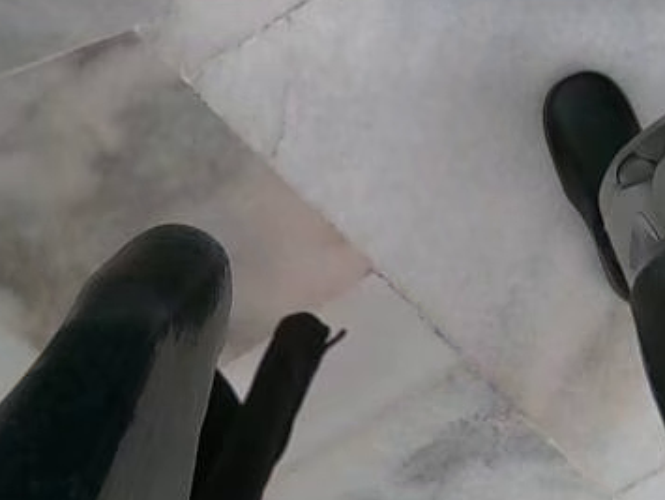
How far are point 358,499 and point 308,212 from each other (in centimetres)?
27.4

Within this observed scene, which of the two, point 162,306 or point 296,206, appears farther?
point 296,206

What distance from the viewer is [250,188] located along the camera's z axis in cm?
64.0

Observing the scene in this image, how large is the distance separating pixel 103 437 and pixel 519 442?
2.101 ft

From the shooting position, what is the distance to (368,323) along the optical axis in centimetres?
65.3

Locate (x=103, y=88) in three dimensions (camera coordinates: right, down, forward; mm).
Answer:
(-189, -135, 640)

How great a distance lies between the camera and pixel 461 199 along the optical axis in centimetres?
61.0

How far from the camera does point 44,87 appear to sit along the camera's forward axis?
65.0 cm

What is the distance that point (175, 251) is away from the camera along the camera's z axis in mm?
94

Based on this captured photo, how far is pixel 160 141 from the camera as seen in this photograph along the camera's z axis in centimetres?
64.4

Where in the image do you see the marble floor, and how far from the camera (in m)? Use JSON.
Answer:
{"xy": [390, 73], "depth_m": 0.595}

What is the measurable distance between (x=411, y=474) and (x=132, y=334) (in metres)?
0.65

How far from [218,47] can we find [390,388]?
0.32 metres

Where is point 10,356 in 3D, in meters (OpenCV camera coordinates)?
(-0.303, 0.101, 0.732)

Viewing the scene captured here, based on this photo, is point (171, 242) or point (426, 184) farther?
point (426, 184)

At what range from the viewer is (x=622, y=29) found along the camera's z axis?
0.56 m

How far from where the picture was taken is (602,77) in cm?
56.3

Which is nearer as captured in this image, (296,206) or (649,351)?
(649,351)
